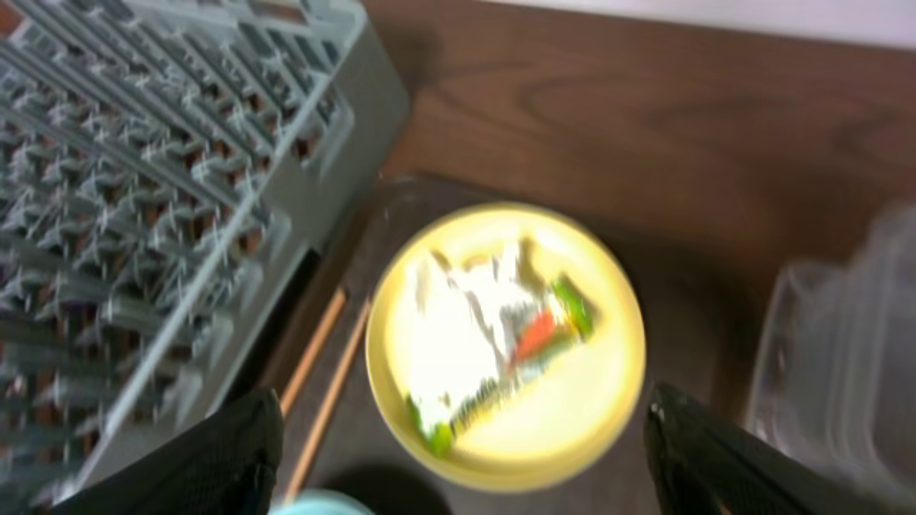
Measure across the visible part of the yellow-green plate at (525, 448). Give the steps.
Physical size ~ 18.5 cm
Edge pixels: (367, 347), (644, 347)
Size in the image = 644 - 367 = 277 px
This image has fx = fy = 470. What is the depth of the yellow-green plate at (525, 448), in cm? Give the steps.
Distance = focal length * physical size / size in the image = 470 * 18.5 / 277 = 31.4 cm
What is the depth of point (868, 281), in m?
0.220
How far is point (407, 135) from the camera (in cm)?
41.5
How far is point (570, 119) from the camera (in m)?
0.388
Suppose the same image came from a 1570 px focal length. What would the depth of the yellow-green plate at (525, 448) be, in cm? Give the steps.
Distance = focal length * physical size / size in the image = 1570 * 18.5 / 277 = 104.9 cm
